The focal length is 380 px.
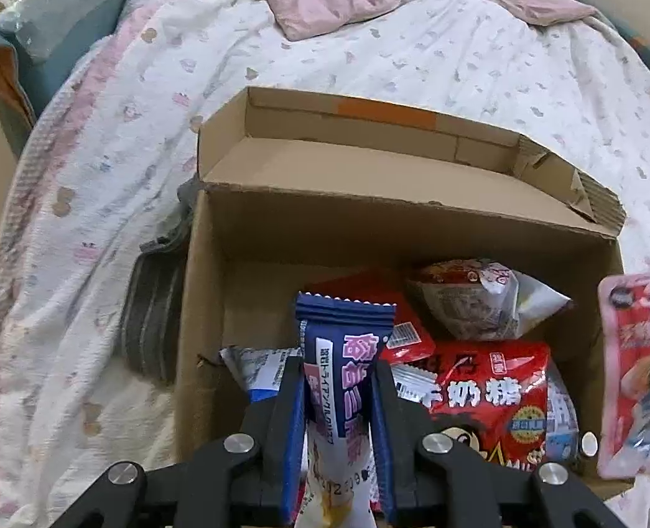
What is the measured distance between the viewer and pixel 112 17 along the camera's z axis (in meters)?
0.461

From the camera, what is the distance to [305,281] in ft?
0.938

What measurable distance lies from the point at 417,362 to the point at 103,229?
0.287 metres

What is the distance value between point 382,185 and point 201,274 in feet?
0.374

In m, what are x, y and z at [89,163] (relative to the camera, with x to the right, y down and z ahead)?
(-0.224, -0.096, 0.306)

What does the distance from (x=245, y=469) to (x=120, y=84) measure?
40.9 centimetres

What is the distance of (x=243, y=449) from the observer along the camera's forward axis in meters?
0.074

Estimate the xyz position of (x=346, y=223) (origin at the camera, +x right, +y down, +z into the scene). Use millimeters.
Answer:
(12, -24, 225)

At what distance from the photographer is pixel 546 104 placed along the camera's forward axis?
552 mm

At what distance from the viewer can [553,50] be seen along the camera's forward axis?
2.594ft

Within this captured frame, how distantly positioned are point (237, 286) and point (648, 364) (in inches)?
10.68

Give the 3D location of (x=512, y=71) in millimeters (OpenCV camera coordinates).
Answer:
(356, -373, 605)

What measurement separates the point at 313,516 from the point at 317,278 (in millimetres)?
196

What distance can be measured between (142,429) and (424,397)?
0.199 m

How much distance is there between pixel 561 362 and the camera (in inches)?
10.63

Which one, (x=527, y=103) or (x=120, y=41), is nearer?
(x=120, y=41)

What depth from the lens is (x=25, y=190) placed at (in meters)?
0.304

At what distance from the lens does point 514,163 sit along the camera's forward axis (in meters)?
0.373

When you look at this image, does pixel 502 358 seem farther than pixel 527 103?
No

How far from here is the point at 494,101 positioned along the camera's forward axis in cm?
52.6

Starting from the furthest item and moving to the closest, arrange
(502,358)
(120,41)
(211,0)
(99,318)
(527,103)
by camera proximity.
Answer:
(527,103), (211,0), (120,41), (99,318), (502,358)

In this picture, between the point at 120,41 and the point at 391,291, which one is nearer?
the point at 391,291

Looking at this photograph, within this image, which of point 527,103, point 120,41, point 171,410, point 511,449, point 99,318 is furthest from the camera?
point 527,103
